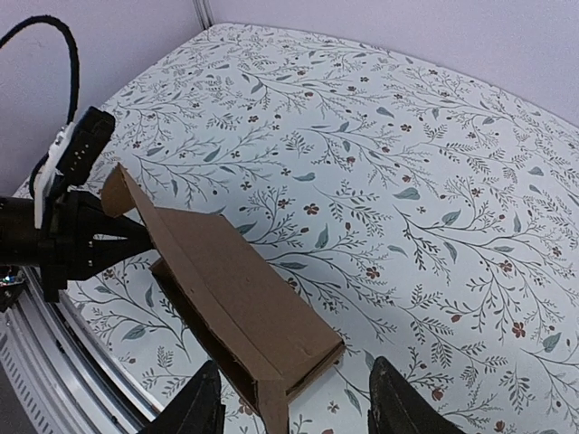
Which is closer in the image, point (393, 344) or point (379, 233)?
point (393, 344)

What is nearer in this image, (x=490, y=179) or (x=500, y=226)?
(x=500, y=226)

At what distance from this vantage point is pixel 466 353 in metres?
0.251

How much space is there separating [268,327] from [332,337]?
6.2 cm

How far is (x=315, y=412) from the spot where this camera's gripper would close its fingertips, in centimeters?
19.8

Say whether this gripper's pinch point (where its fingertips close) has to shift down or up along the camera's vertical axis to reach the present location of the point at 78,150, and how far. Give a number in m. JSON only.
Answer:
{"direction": "up", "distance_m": 0.096}

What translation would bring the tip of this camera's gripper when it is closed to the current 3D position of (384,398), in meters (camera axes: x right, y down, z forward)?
(0.026, 0.001, -0.017)

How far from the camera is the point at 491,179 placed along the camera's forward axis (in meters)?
0.359

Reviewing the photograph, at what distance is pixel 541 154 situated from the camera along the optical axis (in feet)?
1.229

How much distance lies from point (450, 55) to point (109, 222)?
2.045ft

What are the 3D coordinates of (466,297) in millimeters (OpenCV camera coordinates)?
(185, 87, 282)

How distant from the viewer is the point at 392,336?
274mm

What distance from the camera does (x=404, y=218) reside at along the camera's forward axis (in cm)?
34.4

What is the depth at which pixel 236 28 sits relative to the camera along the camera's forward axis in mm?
704

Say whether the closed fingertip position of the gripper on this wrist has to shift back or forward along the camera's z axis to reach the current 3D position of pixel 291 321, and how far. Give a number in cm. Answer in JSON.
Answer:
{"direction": "forward", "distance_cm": 13.0}

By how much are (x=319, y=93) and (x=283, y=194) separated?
217mm

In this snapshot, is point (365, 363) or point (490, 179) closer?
point (365, 363)

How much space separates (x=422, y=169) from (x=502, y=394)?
0.290 metres

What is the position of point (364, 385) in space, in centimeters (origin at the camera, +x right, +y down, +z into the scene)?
(6.8, 15.8, 25.1)

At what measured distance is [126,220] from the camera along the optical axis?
0.241m

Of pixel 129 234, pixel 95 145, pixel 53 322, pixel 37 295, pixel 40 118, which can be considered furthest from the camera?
pixel 40 118

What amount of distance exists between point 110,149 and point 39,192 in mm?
367

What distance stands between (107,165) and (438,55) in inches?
25.68

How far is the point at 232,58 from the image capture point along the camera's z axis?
602mm

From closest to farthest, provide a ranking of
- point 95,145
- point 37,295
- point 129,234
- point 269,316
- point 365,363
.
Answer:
1. point 95,145
2. point 269,316
3. point 129,234
4. point 365,363
5. point 37,295

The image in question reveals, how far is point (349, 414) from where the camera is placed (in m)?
0.238

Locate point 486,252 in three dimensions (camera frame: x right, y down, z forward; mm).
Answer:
(225, 43, 306)
